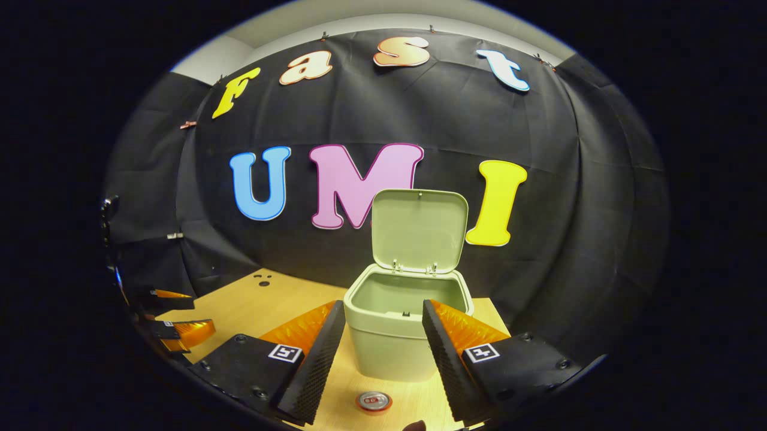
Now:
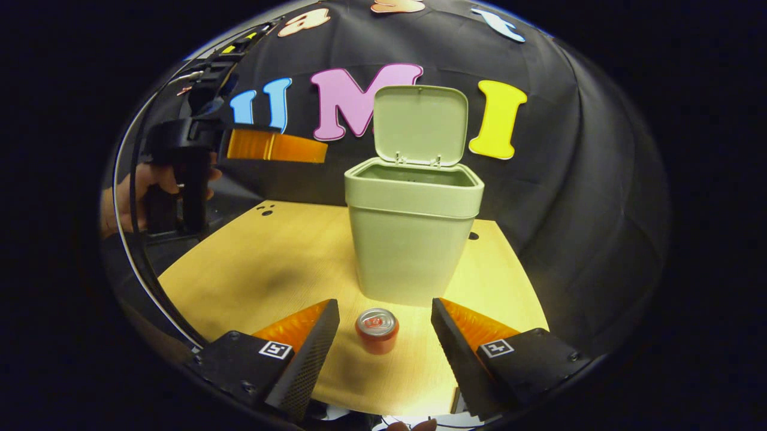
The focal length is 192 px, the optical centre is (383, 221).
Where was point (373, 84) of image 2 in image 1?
[373, 169]
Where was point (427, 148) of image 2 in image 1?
[424, 257]
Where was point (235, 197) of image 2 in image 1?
[231, 259]
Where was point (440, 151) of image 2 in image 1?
[436, 259]
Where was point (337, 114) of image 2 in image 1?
[335, 201]
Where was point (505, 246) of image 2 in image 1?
[497, 321]
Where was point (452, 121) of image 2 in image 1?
[450, 228]
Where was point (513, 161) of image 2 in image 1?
[509, 244]
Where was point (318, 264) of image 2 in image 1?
hidden
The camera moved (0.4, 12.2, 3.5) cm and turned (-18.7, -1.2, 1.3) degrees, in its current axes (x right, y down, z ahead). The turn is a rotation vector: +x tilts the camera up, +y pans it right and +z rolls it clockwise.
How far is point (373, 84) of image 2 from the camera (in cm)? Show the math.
In image 1: (373, 169)
Lens distortion: too large to triangulate
Depth by eye ≈ 42.0 cm
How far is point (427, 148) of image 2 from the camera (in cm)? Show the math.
In image 1: (424, 257)
Lens distortion: too large to triangulate
Depth by eye ≈ 37.0 cm
